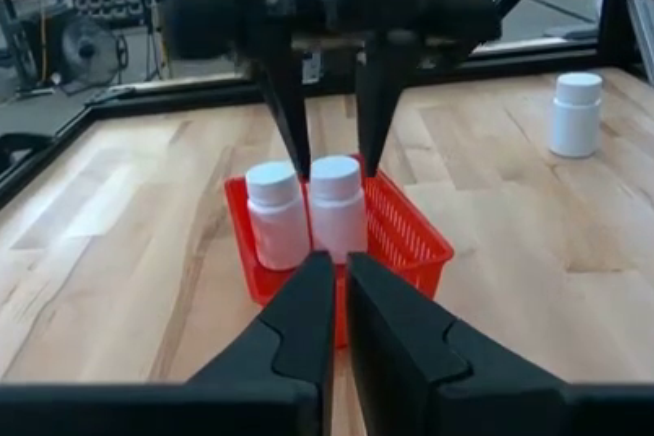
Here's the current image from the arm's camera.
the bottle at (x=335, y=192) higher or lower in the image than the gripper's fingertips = higher
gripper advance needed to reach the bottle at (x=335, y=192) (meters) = 0.24
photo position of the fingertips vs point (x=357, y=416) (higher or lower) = higher
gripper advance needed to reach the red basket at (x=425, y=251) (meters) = 0.19
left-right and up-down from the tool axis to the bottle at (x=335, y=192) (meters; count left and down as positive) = [-0.02, 0.07]
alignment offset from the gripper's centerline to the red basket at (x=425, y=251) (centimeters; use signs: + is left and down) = [-7, 9]
